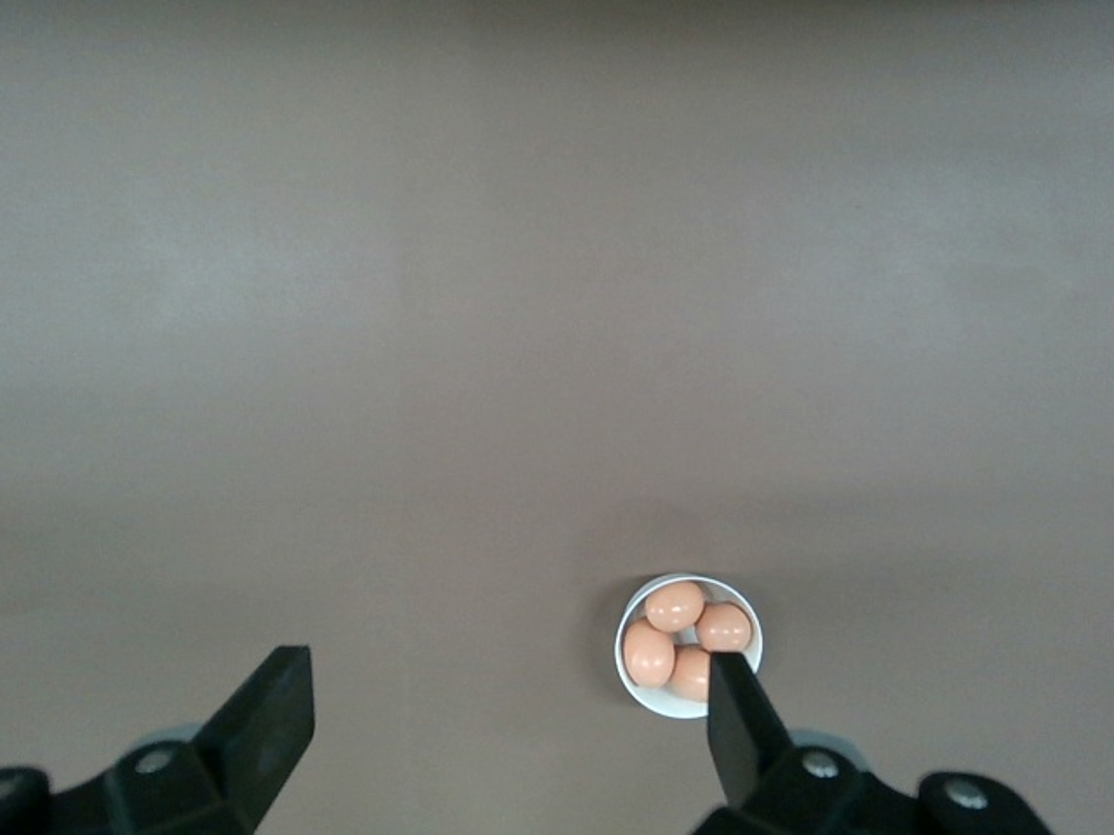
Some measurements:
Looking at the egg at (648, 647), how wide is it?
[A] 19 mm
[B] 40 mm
[B] 40 mm

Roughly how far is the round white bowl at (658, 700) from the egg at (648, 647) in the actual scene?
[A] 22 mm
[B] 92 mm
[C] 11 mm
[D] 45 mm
[D] 45 mm

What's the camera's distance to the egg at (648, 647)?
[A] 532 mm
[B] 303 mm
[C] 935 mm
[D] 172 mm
[A] 532 mm

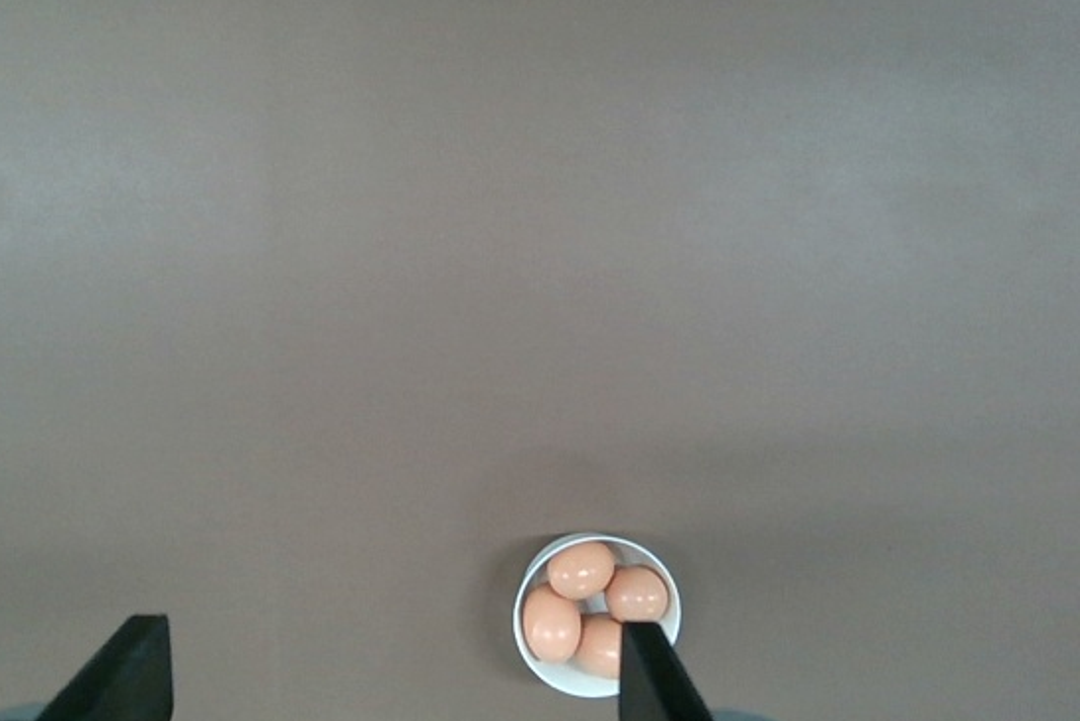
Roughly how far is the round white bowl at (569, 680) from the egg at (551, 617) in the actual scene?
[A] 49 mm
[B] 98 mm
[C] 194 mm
[A] 49 mm

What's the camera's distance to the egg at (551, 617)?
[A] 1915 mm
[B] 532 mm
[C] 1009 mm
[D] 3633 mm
[B] 532 mm

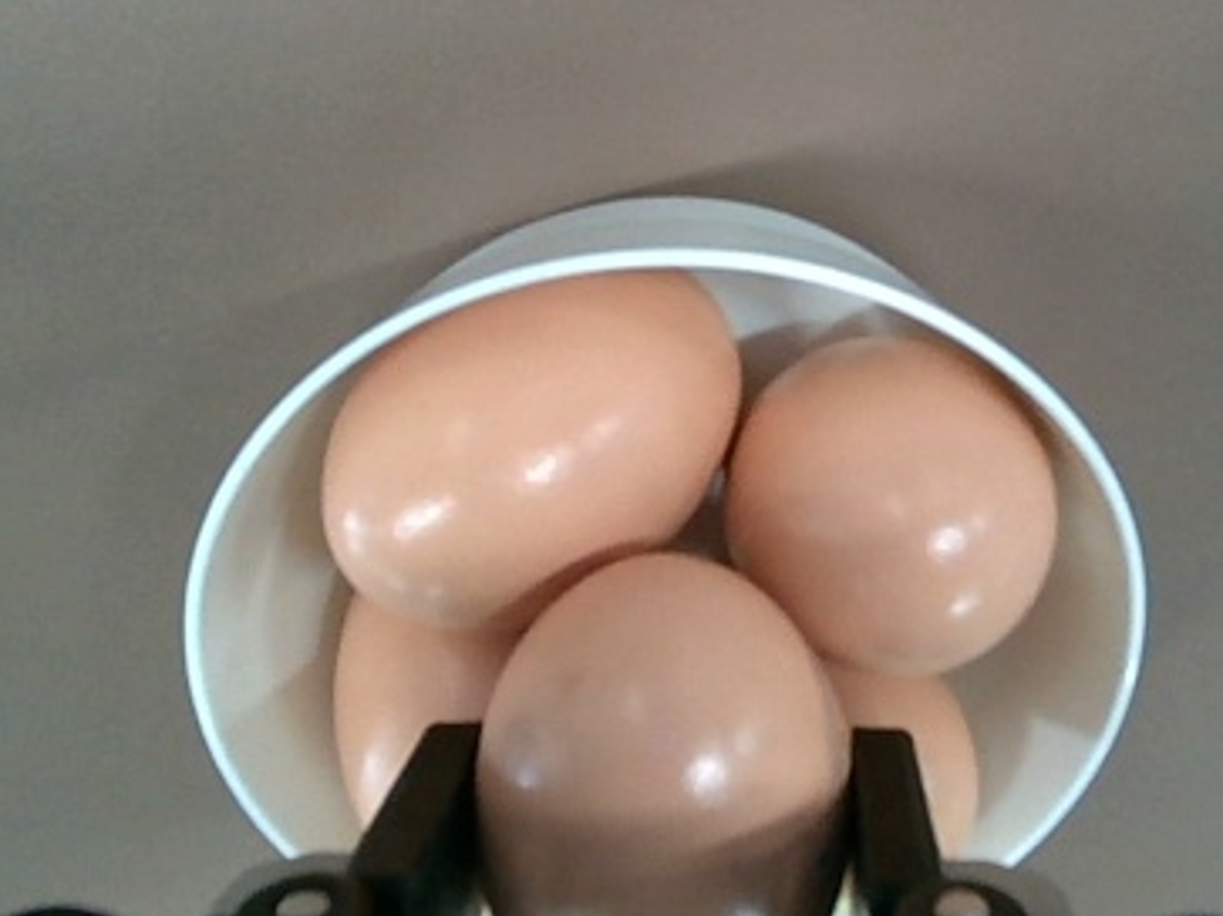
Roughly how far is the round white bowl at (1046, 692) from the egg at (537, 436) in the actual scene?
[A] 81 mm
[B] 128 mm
[A] 81 mm

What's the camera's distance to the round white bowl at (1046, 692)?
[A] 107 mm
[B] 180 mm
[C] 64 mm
[B] 180 mm

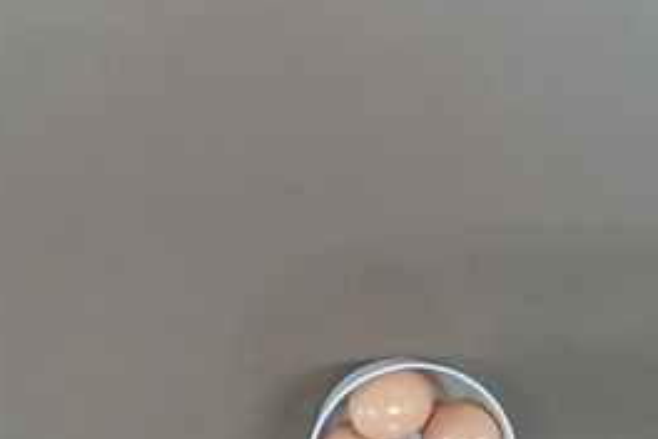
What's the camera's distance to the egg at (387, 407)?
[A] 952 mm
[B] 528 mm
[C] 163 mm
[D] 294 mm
[B] 528 mm

